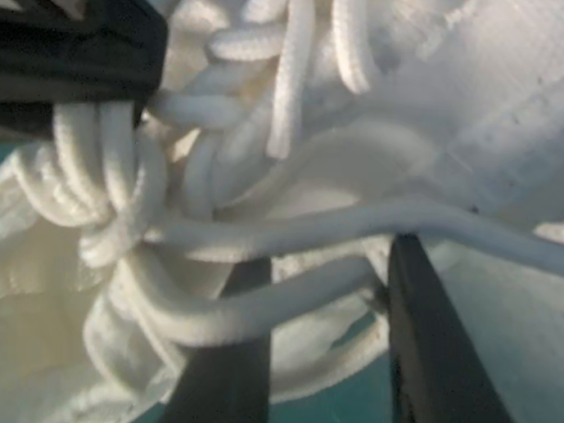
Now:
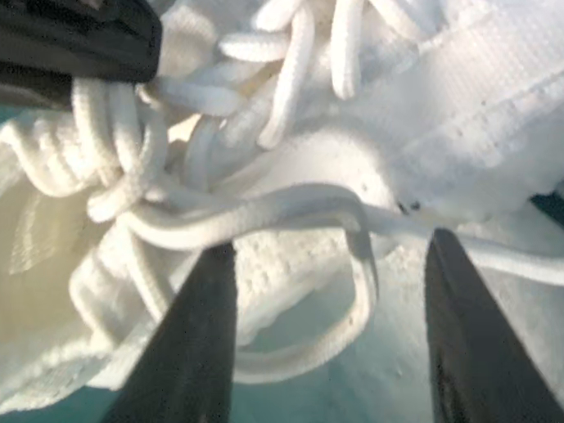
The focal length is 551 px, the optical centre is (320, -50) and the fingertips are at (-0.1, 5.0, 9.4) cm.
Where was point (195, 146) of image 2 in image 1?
[194, 168]
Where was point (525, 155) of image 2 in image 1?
out of view
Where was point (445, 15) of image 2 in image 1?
out of view
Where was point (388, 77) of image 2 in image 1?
[413, 60]
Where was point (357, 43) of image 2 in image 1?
[363, 25]
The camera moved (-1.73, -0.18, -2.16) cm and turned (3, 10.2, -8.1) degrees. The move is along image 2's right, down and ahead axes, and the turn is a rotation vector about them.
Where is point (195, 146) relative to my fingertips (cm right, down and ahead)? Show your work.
Same point in image 1: (194, 168)
Lens distortion: small
Without the rotation = (194, 168) rotated by (-3, -10.2, 8.1) degrees = (46, 189)
Parallax in x = 46 - 195 = -149 px
Pixels from centre = 46 - 320 = -274 px
Depth = (focal length * move right - pixels from centre * move ahead) / parallax = (551 * (-1.73) - (-274) * (-2.16)) / (-149) = (-953.23 - 591.84) / (-149) = -1545.07 / (-149) = 10.4 cm
Right of the camera ~ -2.3 cm
Down from the camera ~ 3.4 cm
Offset = (right, down, depth) - fingertips = (-2.3, 3.4, 10.4) - (-0.1, 5.0, 9.4) = (-2.2, -1.6, 1.0) cm
Between the fingers? no
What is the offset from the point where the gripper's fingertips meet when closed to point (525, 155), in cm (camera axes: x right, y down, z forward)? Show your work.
Same point in image 1: out of view, so can't triangulate
Depth by eye ~ 11.2 cm
Right of the camera ~ 4.2 cm
Down from the camera ~ 3.9 cm
Offset = (right, down, depth) - fingertips = (4.2, 3.9, 11.2) - (-0.1, 5.0, 9.4) = (4.3, -1.1, 1.8) cm
Between the fingers? no
